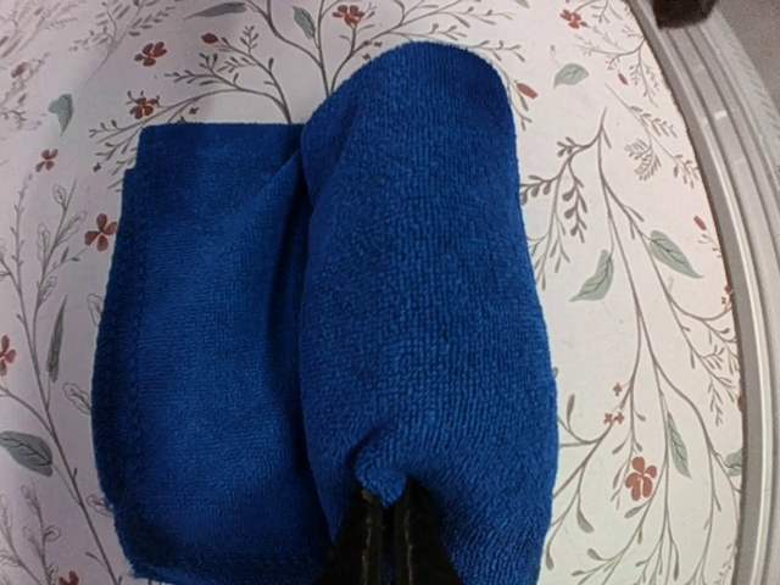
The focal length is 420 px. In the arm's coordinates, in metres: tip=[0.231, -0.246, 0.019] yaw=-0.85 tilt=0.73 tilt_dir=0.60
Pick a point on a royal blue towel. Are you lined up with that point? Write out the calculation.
Royal blue towel: pixel (429, 384)
Spot straight below the gripper: (381, 481)
Gap right in the image ≈ 0.004 m
Gap up in the image ≈ 0.027 m
Image right, in the arm's axes = (cos(yaw), sin(yaw)) = (cos(-0.85), sin(-0.85)) = (0.660, -0.751)
Image up, in the arm's axes = (-sin(yaw), cos(yaw)) = (0.751, 0.660)
Move = gap right * image right + gap up * image up = 0.004 * (0.660, -0.751) + 0.027 * (0.751, 0.660) = (0.023, 0.015) m
Goal = tip + move = (0.231, -0.246) + (0.023, 0.015) = (0.254, -0.231) m
Length of the move = sqrt(0.023^2 + 0.015^2) = 0.027 m
Lined up (within 0.02 m)? 0.027 >= 0.02, so no
